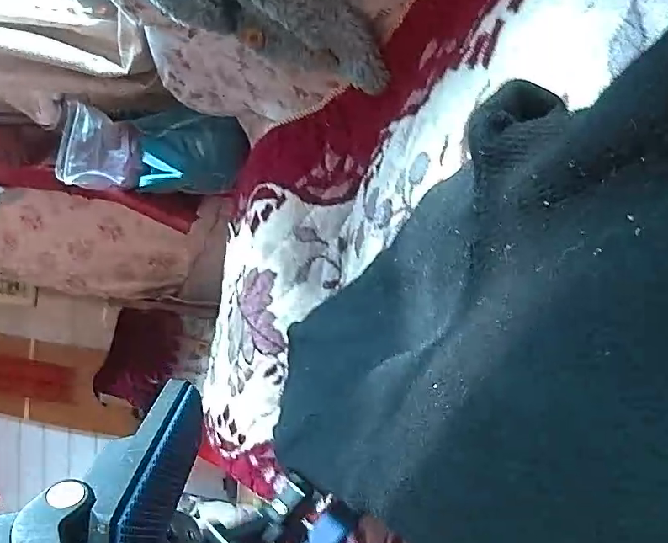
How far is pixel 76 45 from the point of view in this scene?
0.942m

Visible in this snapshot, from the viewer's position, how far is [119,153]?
1054mm

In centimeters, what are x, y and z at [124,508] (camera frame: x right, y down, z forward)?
(-3.5, 3.9, 7.5)

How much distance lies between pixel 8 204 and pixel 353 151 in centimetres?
132.8

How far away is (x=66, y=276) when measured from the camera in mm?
1713

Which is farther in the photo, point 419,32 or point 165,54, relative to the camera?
point 165,54

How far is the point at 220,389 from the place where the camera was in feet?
2.394

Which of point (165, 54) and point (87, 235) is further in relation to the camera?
point (87, 235)

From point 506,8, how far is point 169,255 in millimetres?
1556

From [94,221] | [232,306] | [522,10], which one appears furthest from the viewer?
[94,221]

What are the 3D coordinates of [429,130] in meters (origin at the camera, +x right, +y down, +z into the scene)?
(0.063, -0.093, 0.332)

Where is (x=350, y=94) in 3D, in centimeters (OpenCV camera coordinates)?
(1.9, -20.2, 57.2)

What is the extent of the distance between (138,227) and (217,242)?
0.264 meters

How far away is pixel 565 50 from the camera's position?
0.570 ft

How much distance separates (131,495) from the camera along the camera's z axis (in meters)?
0.078

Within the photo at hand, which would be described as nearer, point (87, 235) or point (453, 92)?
point (453, 92)

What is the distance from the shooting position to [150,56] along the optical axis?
3.103 feet

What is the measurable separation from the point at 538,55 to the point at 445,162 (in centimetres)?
9.8

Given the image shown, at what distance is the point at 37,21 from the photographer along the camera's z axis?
0.902 meters

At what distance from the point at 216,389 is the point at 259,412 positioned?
16.3 centimetres

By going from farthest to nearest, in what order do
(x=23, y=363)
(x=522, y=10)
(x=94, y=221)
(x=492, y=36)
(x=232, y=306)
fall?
1. (x=23, y=363)
2. (x=94, y=221)
3. (x=232, y=306)
4. (x=492, y=36)
5. (x=522, y=10)

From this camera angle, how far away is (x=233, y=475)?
0.675m

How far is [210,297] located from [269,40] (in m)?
1.284
